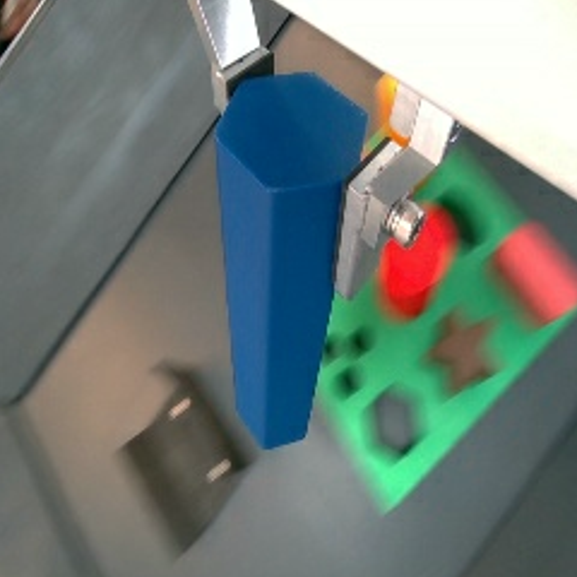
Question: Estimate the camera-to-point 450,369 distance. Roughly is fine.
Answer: 32 cm.

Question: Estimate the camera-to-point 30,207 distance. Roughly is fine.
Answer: 48 cm.

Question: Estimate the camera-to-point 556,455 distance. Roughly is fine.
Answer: 36 cm.

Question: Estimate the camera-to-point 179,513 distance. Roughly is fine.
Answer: 43 cm.

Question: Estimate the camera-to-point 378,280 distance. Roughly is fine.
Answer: 39 cm.

